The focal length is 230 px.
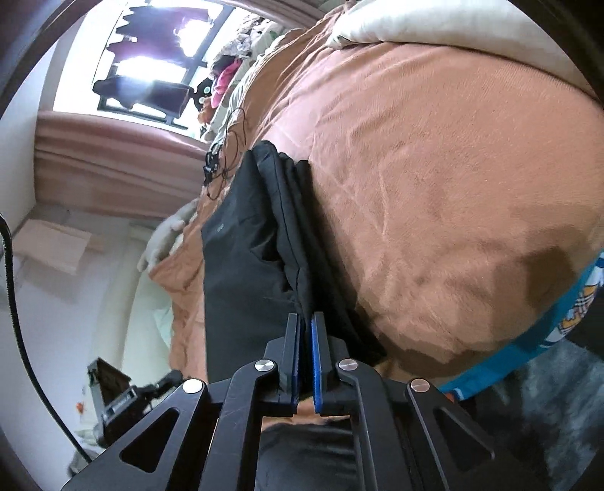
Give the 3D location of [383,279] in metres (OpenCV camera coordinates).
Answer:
(0.046, 0.012, 0.133)

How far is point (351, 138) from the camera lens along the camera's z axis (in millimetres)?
191

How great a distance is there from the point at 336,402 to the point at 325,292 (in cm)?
9.3

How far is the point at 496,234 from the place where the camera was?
0.08m

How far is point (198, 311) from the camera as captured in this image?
2.600 ft

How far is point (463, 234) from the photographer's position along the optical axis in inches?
3.74

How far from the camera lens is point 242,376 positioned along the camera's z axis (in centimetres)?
7.0

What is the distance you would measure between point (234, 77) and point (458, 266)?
5.994 feet

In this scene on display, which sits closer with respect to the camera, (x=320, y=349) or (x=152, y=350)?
(x=320, y=349)

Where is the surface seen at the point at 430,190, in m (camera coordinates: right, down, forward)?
(0.071, -0.039, 0.114)

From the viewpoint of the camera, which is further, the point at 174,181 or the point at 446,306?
the point at 174,181

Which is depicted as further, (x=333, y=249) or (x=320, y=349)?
(x=333, y=249)

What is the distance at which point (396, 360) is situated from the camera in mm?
122

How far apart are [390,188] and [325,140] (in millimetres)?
127

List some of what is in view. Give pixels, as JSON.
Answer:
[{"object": "window", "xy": [150, 64]}]

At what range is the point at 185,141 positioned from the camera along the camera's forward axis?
1.40 m

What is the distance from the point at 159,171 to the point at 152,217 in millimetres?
455

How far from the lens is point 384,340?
0.419ft
